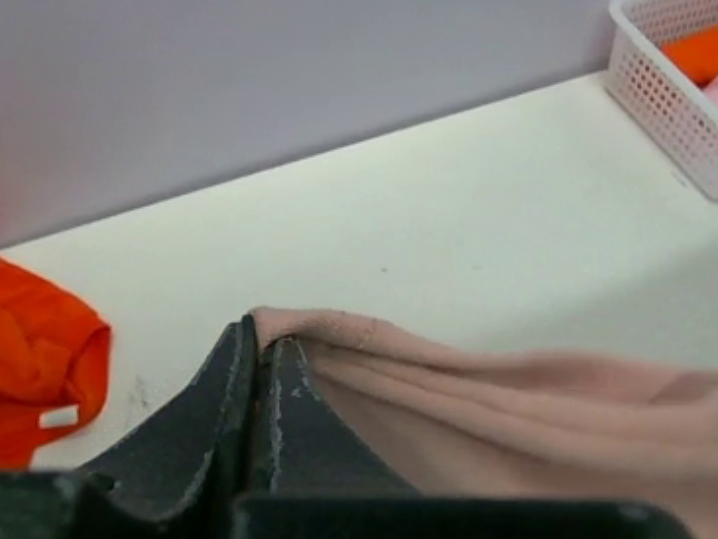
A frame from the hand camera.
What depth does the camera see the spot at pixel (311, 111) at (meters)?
0.720m
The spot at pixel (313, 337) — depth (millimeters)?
166mm
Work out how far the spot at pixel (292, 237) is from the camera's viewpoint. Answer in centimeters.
70.8cm
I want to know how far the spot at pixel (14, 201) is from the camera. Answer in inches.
24.1in
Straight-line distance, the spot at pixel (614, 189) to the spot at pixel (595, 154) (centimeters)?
5.0cm
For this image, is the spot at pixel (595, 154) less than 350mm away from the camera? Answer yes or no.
no
